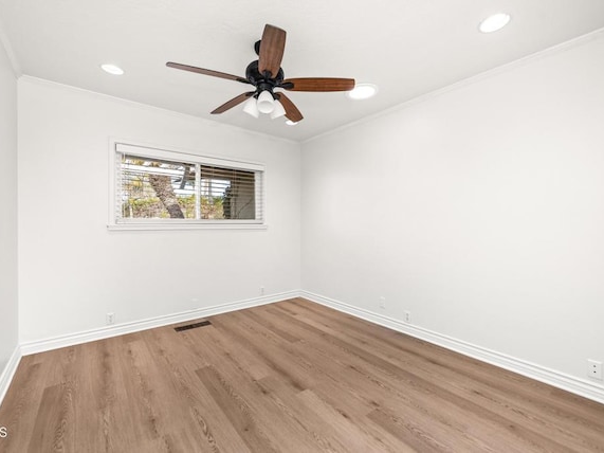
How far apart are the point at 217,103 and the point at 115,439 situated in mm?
3108

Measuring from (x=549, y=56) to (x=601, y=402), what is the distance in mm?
2610

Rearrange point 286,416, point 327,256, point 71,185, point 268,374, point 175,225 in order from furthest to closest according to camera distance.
1. point 327,256
2. point 175,225
3. point 71,185
4. point 268,374
5. point 286,416

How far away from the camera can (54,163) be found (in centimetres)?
283

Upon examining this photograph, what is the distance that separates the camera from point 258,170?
4391 millimetres

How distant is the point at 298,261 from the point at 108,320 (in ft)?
9.03

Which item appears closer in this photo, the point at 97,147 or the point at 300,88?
the point at 300,88

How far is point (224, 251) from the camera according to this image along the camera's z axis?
158 inches

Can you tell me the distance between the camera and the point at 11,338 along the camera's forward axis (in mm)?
2374

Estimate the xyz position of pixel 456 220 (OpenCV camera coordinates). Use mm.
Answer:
(1546, -58, 2838)

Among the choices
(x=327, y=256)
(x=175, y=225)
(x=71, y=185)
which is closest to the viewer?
(x=71, y=185)

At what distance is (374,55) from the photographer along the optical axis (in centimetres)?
235

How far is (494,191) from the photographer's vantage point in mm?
2565

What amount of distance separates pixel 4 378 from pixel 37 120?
2295 mm

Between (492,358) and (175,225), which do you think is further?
(175,225)

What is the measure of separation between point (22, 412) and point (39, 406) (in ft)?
0.27

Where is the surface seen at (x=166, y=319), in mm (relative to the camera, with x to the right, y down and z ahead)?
(-1688, 1154, 3507)

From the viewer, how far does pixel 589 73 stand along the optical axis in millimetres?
2081

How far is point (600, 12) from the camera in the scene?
6.10 ft

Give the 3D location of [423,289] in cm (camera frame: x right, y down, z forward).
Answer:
(134, 69, 312)

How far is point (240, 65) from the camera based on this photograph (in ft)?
8.15

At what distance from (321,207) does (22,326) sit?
12.1 feet

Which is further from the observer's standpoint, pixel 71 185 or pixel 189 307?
pixel 189 307
